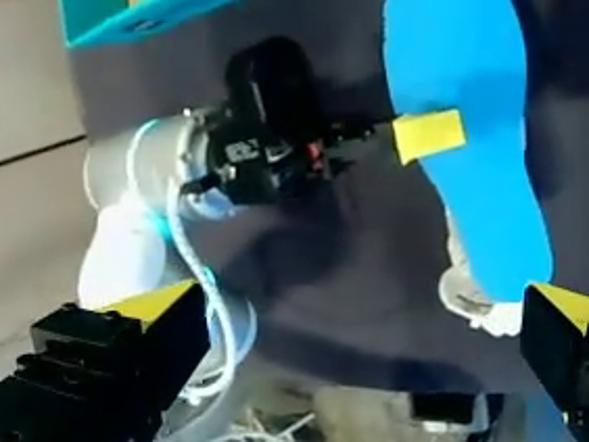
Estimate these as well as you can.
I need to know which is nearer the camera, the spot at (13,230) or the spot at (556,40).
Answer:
spot at (556,40)
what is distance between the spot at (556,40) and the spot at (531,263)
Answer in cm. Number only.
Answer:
27.7
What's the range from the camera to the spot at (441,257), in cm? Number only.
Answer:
54.7
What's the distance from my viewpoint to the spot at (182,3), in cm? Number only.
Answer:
48.2
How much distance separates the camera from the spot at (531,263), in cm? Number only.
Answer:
25.7
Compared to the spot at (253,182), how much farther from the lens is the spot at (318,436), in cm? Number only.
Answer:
186.9
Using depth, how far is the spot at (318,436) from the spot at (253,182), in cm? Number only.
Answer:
221.7
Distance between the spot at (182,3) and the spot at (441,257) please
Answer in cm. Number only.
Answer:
46.0
